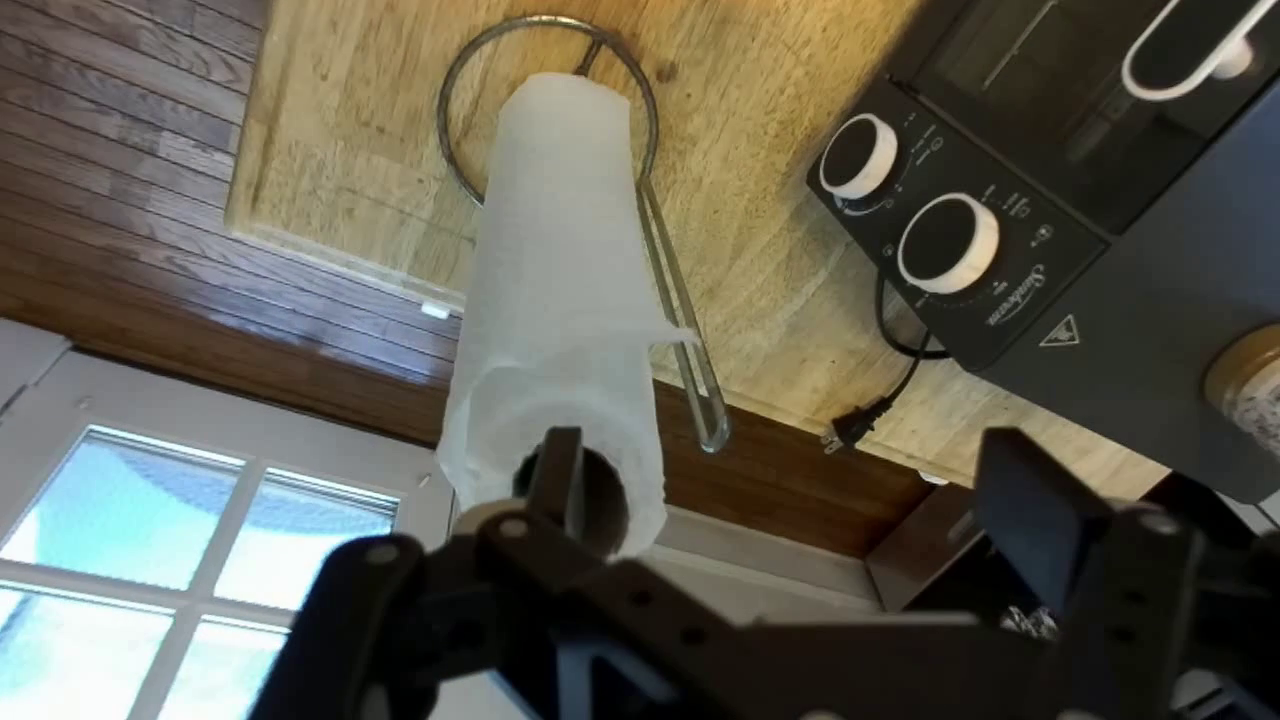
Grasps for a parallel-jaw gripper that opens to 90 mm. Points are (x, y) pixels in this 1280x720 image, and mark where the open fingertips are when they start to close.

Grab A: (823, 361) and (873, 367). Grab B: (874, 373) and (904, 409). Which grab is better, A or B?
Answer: B

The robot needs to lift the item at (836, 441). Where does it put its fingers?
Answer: [[853, 401], [901, 403]]

